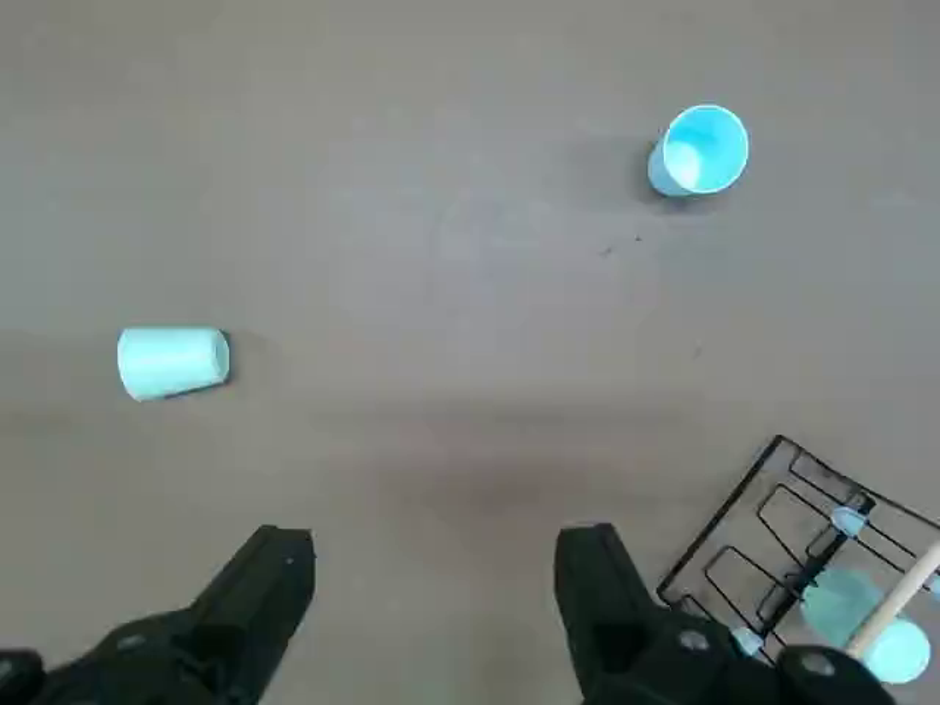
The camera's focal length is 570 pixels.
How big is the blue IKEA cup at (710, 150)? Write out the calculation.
Physical span ≈ 8.1 cm
Edge pixels: (654, 150), (748, 150)
Apparent span = 748 - 654 = 94 px
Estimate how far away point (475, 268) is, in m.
0.595
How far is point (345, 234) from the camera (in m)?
0.590
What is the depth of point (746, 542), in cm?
62.7
